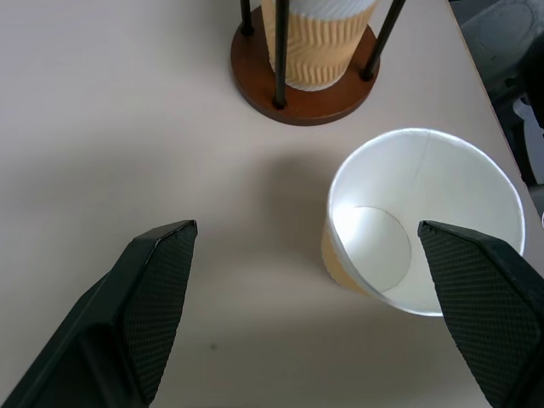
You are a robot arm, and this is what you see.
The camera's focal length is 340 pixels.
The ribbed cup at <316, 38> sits 17 centimetres from the camera.
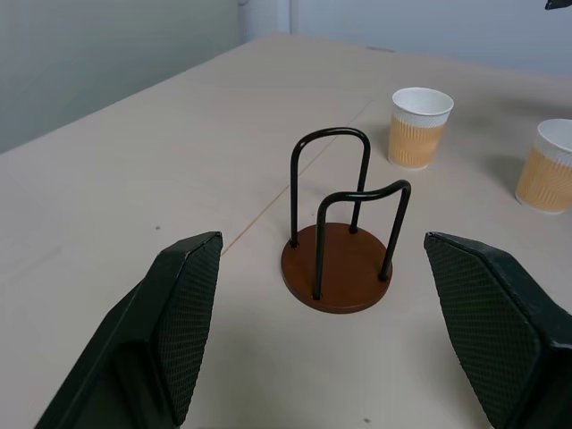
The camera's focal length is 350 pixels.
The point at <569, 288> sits 29 centimetres from the camera.
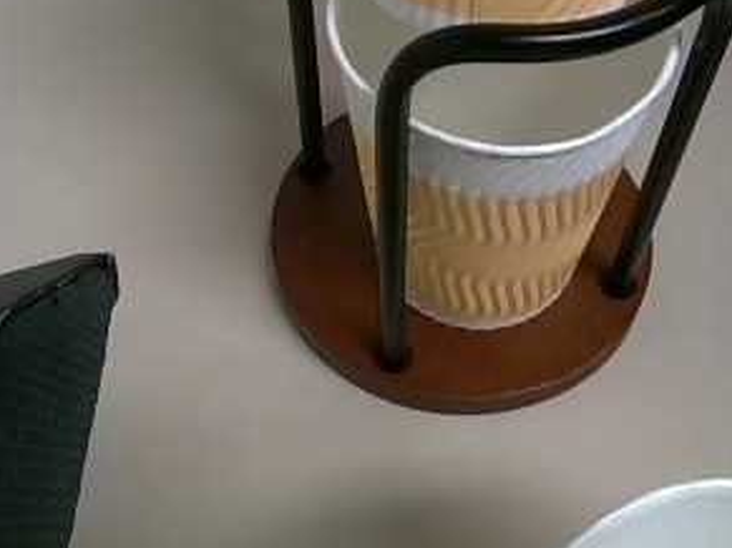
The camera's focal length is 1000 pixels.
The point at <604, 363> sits 26 centimetres from the camera.
